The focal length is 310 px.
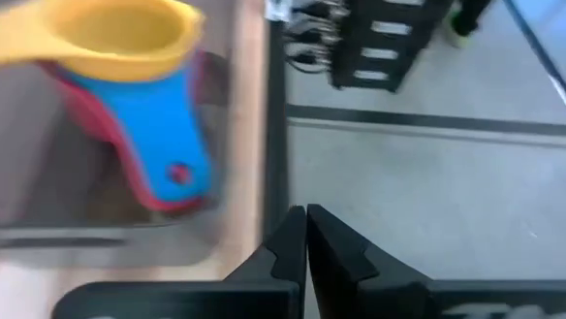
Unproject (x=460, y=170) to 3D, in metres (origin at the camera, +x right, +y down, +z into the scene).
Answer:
(0.696, 0.042, 1.237)

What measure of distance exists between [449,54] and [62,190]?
6.038 feet

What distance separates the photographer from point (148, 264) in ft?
0.57

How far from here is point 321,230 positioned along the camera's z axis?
0.08 meters

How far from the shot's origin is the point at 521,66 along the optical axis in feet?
5.38

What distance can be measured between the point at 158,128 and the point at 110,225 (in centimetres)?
7.0

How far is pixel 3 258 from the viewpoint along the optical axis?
0.17 meters

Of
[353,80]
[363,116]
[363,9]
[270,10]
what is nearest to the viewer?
[270,10]

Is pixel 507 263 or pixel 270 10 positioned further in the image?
pixel 507 263

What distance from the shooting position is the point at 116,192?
196 millimetres

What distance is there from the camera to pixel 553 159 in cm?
130.8

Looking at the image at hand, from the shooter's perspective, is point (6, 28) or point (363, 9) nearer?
point (6, 28)

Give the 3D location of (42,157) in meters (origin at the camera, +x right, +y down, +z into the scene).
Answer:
(-0.161, -0.001, 0.204)

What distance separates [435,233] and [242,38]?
3.385ft

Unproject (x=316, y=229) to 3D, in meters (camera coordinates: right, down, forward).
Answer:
(0.009, 0.019, 0.086)

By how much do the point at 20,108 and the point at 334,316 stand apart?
265 mm

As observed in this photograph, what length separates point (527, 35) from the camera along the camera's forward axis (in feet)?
5.90

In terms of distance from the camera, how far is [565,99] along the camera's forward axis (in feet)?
4.99

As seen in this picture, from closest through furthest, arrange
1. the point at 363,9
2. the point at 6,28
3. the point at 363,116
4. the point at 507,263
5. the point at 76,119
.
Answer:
1. the point at 6,28
2. the point at 76,119
3. the point at 363,9
4. the point at 507,263
5. the point at 363,116

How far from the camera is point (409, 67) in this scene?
1.555 feet

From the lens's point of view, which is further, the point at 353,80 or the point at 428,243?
the point at 428,243

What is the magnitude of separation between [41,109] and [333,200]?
97.3 centimetres

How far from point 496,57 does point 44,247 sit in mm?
2026
